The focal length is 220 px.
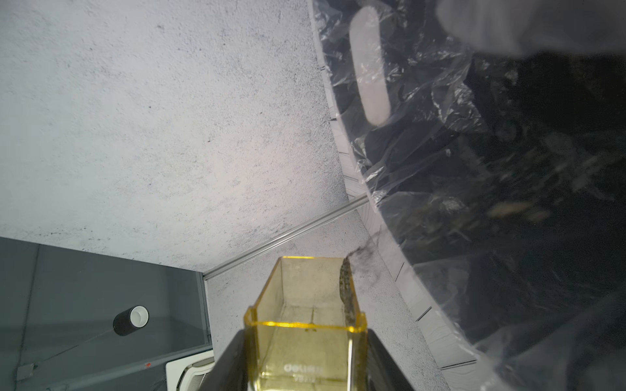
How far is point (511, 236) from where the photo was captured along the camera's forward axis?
6.09 inches

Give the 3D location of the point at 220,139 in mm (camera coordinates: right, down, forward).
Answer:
(-171, -123, 421)

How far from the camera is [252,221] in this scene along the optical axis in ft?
2.360

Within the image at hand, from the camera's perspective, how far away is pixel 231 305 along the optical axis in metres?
0.812

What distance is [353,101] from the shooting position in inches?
7.26

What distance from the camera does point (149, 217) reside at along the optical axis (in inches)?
20.54

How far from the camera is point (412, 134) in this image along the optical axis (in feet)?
0.614

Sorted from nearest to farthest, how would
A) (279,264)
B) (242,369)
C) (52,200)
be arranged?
(242,369) < (279,264) < (52,200)

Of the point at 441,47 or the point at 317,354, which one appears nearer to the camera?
the point at 317,354

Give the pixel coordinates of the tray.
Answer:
[305,305]

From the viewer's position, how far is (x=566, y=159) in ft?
0.550

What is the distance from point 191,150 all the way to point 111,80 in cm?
14.4

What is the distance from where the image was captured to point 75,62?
25.9cm

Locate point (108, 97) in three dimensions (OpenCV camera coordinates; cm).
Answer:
(-27.4, -14.1, 29.9)

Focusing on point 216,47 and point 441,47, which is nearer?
point 441,47

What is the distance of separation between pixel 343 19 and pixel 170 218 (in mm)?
570

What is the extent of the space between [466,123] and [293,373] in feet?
0.677

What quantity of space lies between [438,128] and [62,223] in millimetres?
661
